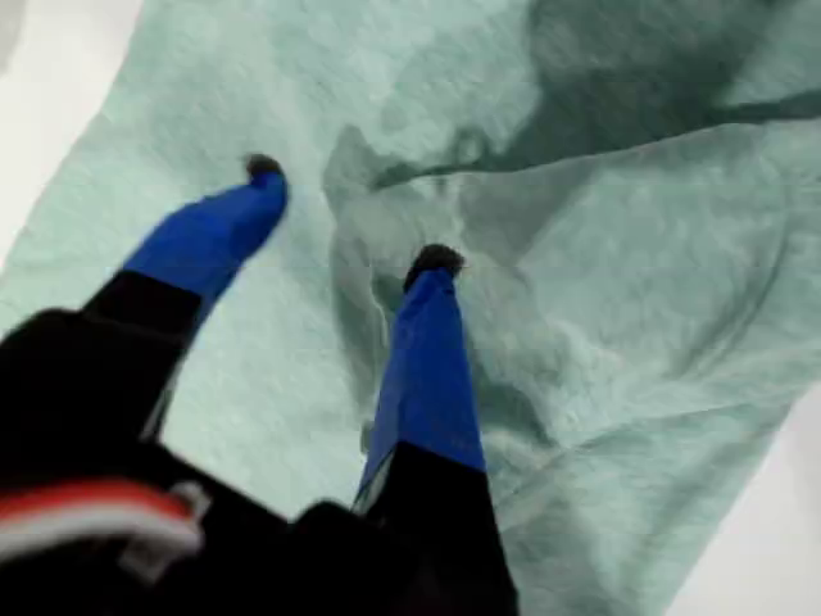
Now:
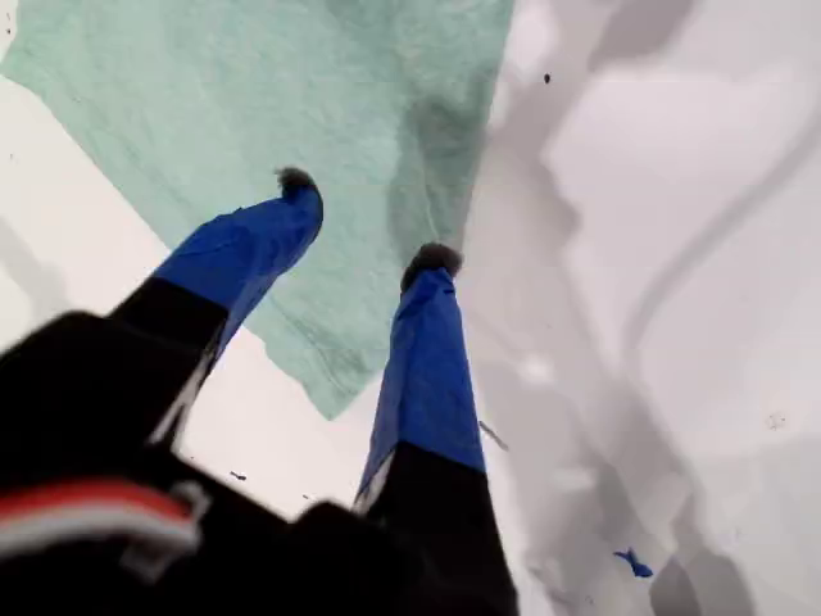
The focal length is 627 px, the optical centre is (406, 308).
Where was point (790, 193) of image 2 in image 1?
out of view
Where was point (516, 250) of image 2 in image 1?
out of view
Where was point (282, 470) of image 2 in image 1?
out of view
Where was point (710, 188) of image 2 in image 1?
out of view
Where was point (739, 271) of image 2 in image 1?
out of view
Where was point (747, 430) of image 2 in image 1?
out of view
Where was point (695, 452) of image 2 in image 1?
out of view
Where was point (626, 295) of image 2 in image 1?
out of view
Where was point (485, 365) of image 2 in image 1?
out of view
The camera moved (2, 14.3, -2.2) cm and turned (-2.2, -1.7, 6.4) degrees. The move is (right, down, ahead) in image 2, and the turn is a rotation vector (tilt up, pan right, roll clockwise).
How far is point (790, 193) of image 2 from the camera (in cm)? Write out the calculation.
Match in image 1: out of view, so can't triangulate
Depth: about 18.5 cm
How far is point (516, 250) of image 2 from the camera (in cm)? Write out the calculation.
Match in image 1: out of view, so can't triangulate
Depth: about 22.5 cm
